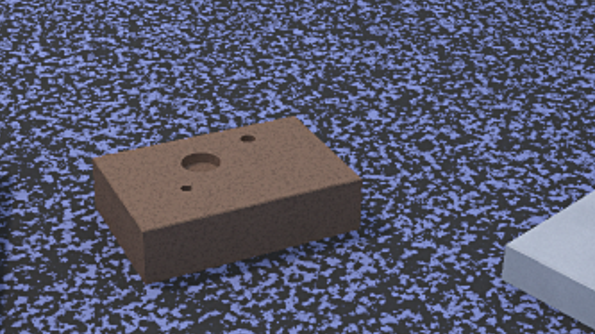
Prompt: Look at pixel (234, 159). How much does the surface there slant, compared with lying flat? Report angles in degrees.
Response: 0

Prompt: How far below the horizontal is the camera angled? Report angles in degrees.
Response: 30

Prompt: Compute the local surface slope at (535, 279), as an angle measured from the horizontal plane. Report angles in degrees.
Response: 90

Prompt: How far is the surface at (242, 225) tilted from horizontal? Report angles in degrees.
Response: 90

